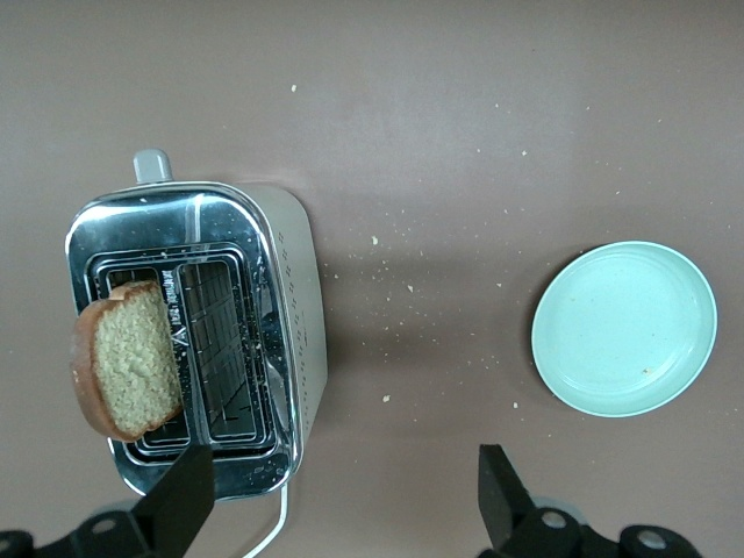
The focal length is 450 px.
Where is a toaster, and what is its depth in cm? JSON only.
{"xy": [228, 252], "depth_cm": 31.2}
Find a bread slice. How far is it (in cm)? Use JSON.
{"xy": [124, 371], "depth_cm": 30.5}
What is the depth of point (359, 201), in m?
0.484
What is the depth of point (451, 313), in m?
0.507
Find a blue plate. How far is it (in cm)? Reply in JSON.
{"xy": [623, 326], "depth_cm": 50.3}
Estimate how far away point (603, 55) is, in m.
0.451
